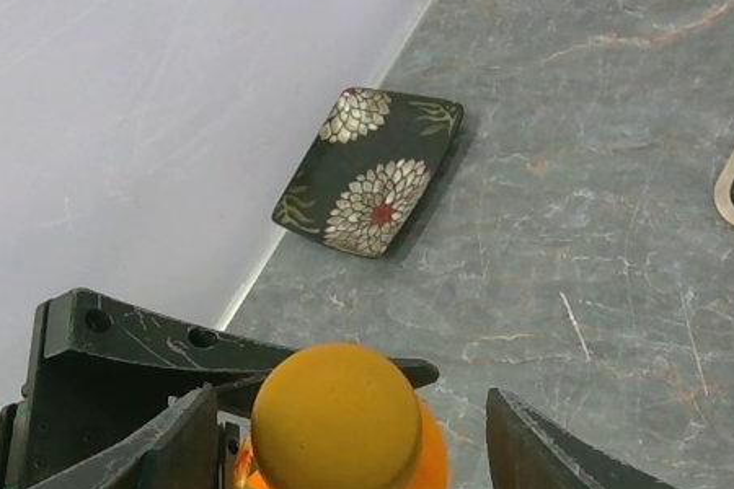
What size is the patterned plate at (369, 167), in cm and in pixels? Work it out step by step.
True span ≈ 19.3 cm
Edges: (324, 243), (410, 95)
Apparent span = √((410 - 324)² + (243 - 95)²) = 171 px
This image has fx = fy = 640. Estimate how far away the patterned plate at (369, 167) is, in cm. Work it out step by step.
Distance from the camera = focal length × true span / apparent span = 640 × 19.3 / 171 = 72.2 cm
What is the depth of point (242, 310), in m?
0.760
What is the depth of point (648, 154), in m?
0.552
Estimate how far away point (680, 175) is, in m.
0.528
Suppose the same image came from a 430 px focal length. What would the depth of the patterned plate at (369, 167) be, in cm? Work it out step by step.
Distance from the camera = focal length × true span / apparent span = 430 × 19.3 / 171 = 48.5 cm
